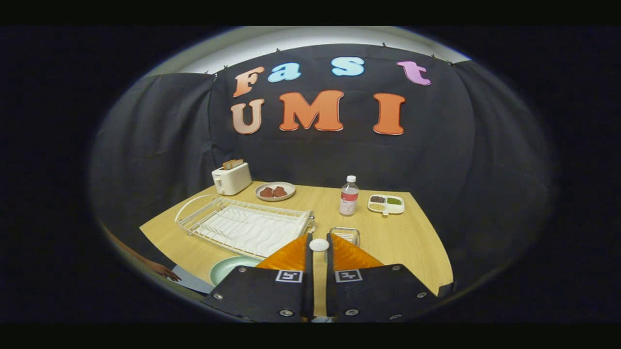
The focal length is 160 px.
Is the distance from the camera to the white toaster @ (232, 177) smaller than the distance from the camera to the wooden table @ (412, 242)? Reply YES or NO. NO
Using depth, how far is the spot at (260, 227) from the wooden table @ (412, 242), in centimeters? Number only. 50.3
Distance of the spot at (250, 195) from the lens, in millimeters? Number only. 741
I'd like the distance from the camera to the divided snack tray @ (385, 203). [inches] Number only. 23.0
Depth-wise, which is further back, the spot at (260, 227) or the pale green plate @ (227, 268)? spot at (260, 227)
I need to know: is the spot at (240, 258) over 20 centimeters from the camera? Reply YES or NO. YES
